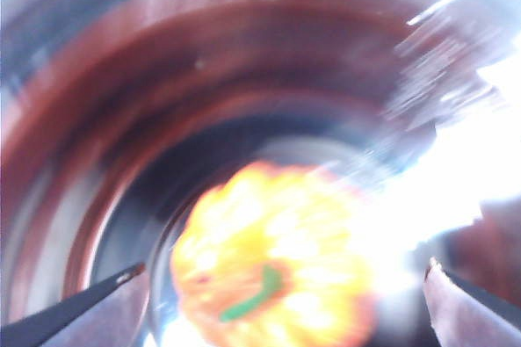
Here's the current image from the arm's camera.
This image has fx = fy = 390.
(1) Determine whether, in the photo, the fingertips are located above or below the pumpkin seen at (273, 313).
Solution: above
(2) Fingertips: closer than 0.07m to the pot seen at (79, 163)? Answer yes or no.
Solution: no
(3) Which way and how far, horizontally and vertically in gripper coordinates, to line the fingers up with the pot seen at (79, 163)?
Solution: 92mm to the left; 23mm up
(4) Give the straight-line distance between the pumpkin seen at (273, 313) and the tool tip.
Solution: 14mm
